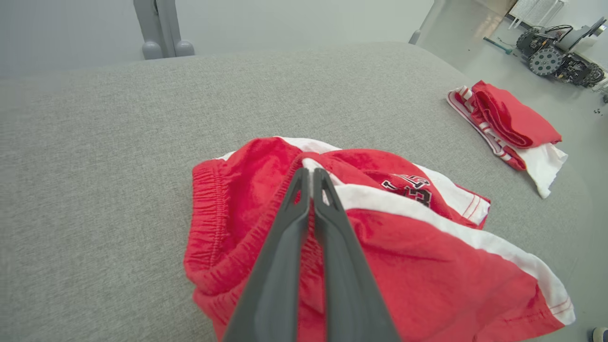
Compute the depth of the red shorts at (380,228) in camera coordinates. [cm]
11.1 cm from the camera.
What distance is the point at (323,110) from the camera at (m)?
Looks like 0.283 m.
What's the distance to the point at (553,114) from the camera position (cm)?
It's 152.3 cm away.
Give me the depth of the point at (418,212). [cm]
The depth is 12.1 cm.
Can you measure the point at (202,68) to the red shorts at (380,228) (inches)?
11.6 in or so.
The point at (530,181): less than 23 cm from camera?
No
